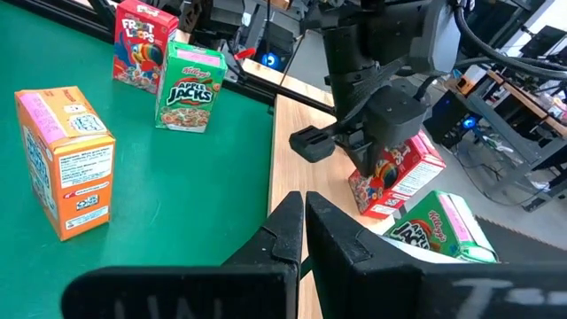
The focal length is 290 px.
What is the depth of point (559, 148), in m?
2.331
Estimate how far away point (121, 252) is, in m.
0.282
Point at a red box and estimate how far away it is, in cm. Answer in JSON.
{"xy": [412, 164], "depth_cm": 34.7}
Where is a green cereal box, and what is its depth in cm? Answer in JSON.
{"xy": [193, 65], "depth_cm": 36.7}
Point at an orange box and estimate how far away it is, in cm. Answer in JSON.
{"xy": [67, 138], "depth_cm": 20.4}
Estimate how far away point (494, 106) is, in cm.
306.9
